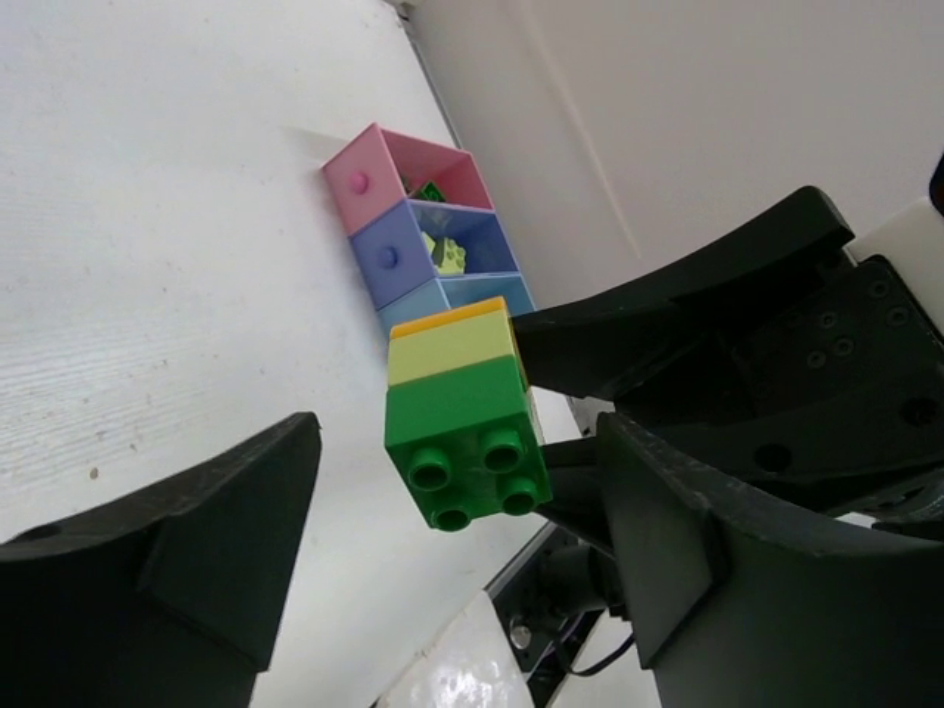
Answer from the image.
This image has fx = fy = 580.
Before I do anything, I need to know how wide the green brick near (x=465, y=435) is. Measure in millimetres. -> 31 millimetres or so.
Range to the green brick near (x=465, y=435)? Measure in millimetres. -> I'd say 123 millimetres.
